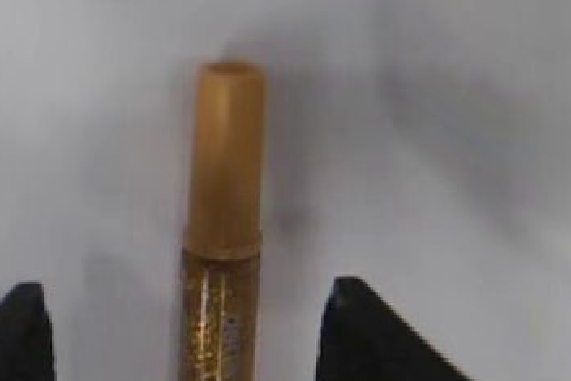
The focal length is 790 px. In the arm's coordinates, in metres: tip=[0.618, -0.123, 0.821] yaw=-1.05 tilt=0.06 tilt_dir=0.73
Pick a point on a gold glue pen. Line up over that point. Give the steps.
Gold glue pen: at (218, 329)
Spot straight below the gripper: (180, 251)
Error right in the image ≈ 0.006 m
Error up in the image ≈ -0.013 m
Image right, in the arm's axes = (cos(yaw), sin(yaw)) = (cos(-1.05), sin(-1.05)) = (0.498, -0.867)
Image up, in the arm's axes = (-sin(yaw), cos(yaw)) = (0.867, 0.498)
Move = error right × image right + error up × image up = 0.006 × (0.498, -0.867) + (-0.013) × (0.867, 0.498) = (-0.008, -0.012) m
Goal = tip + move = (0.618, -0.123) + (-0.008, -0.012) = (0.610, -0.135) m
Length of the move = √((-0.008)² + (-0.012)²) = 0.014 m
Lined up before moving (within 0.02 m)? 0.014 < 0.02, so yes
